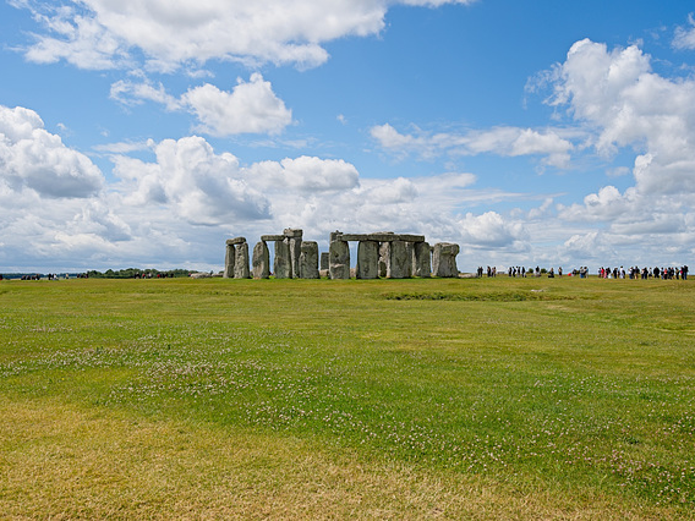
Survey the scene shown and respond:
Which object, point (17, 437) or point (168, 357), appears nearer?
point (17, 437)

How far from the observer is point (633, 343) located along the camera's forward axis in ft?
60.9

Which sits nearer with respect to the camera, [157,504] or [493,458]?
[157,504]

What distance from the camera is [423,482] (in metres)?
7.24

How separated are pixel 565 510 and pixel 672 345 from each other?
1399cm

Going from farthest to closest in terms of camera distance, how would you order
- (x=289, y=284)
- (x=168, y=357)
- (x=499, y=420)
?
1. (x=289, y=284)
2. (x=168, y=357)
3. (x=499, y=420)

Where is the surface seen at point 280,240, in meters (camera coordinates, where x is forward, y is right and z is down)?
(59.22, -7.38, -2.21)

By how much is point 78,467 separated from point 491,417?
6.67m

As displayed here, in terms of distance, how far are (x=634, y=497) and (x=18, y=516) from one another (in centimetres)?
759

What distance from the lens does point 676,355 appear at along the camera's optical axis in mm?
16197

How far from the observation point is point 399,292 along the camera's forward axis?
40.5m

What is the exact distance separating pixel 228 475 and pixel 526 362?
9684 mm

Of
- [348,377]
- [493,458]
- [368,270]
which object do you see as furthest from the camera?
[368,270]

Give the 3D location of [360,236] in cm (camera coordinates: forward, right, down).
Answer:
(5739, 135, -253)

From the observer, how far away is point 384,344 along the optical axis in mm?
17125

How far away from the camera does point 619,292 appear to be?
4010 centimetres

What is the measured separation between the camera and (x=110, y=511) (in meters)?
6.40

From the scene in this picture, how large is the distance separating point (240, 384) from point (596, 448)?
6927 mm

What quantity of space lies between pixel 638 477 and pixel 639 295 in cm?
3457

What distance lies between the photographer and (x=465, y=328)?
21724 mm

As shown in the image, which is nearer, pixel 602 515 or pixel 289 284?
pixel 602 515

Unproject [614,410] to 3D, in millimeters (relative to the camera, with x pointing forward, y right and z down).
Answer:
(10235, 5028, 2824)

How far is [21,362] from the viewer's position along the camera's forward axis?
13.8 metres
